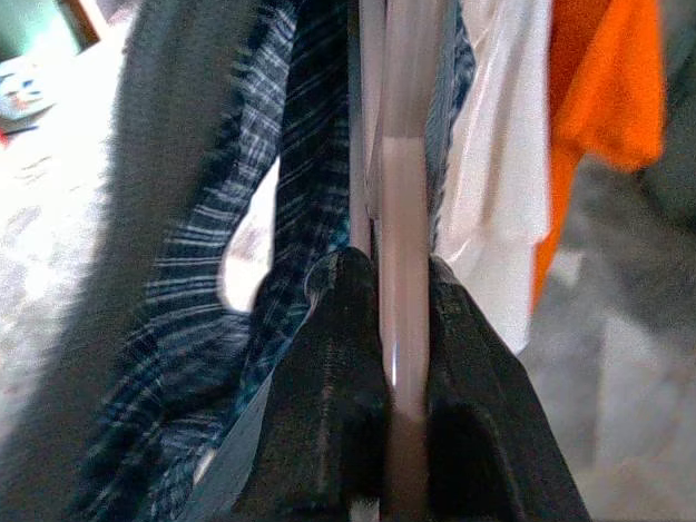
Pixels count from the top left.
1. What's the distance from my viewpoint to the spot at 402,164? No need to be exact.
Roughly 73mm.
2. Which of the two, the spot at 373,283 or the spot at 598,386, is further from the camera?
The spot at 598,386.
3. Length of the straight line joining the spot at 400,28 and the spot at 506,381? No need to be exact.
Roughly 52mm.
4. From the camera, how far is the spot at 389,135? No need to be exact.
Roughly 74mm.
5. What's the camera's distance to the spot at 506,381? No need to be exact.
Roughly 62mm.
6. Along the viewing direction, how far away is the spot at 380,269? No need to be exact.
Roughly 71mm.
